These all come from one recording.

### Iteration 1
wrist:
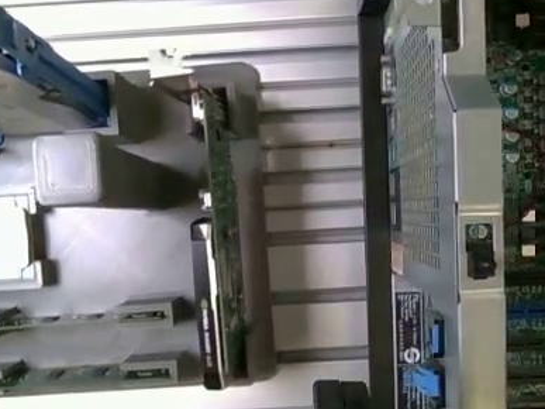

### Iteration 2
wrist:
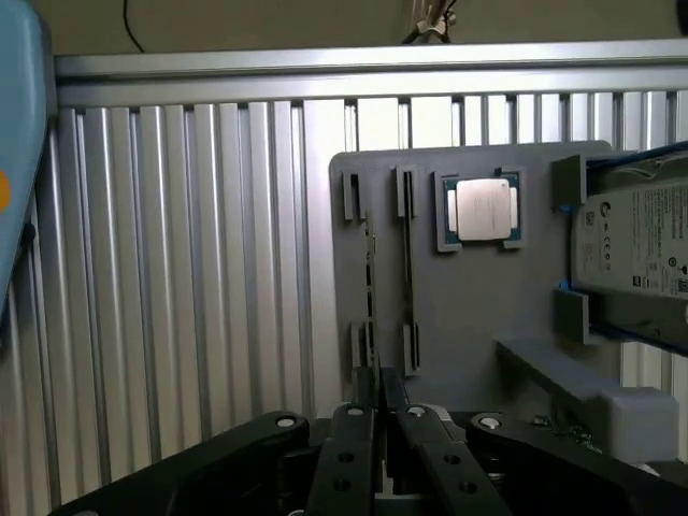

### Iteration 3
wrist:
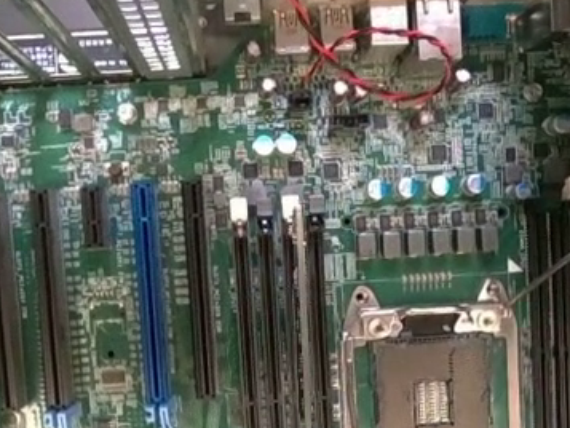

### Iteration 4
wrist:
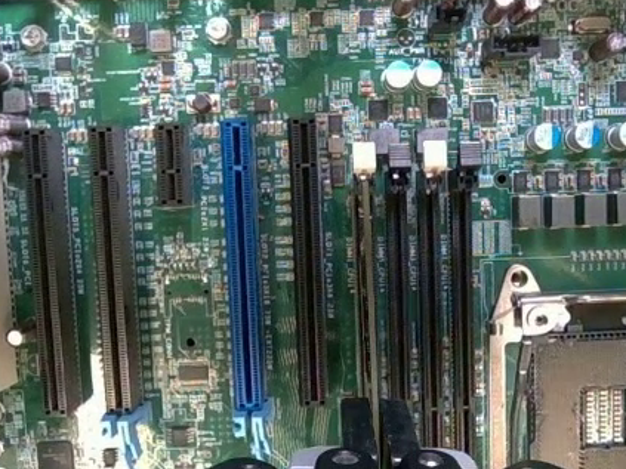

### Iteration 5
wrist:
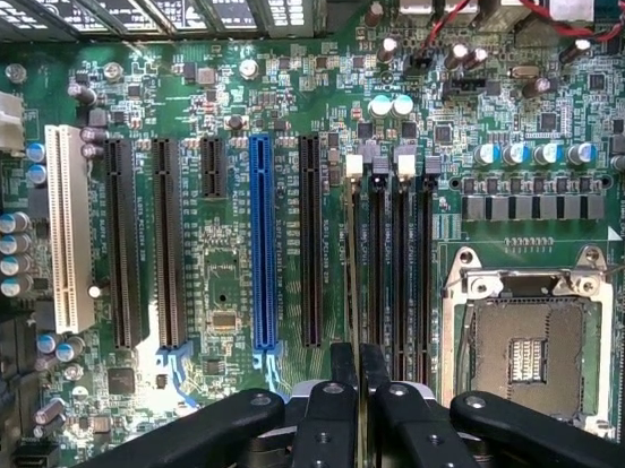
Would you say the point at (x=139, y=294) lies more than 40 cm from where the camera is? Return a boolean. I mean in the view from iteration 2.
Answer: False
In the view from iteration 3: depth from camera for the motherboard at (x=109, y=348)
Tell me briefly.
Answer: Close to 26.1 cm.
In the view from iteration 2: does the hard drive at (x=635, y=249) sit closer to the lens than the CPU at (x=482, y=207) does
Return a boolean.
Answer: True
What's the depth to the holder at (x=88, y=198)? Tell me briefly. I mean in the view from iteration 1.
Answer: About 22.9 cm from the camera.
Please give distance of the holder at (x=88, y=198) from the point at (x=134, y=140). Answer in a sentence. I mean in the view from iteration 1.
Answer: I get 13.5 cm.
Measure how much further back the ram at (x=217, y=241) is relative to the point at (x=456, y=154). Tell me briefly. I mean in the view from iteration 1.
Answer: Estimated 9.5 cm.
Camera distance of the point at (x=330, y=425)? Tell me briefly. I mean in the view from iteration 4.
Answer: Somewhere near 19.2 cm.
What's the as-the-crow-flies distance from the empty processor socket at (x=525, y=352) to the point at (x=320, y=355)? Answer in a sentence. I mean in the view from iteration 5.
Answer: I get 9.2 cm.
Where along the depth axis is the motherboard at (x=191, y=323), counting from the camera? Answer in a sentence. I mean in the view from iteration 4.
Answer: It's roughly 19.3 cm from the lens.
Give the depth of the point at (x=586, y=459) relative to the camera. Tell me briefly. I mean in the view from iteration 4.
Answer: Looks like 18.8 cm.
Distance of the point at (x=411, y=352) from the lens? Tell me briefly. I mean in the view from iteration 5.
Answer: Depth: 19.9 cm.
